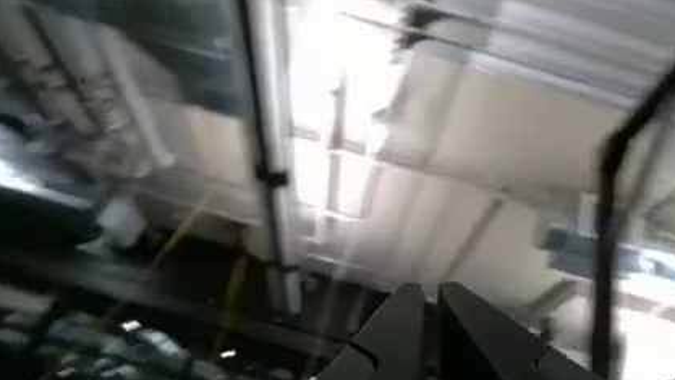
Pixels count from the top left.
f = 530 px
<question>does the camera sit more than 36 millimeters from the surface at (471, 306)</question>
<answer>Yes.</answer>
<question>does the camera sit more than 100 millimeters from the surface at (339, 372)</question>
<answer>No.</answer>
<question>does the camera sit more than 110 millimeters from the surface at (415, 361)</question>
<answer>No.</answer>
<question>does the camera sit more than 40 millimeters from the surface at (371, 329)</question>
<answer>Yes.</answer>
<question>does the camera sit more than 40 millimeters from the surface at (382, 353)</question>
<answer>Yes.</answer>
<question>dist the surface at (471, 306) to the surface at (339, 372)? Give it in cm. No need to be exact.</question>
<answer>About 3 centimeters, straight-line.</answer>
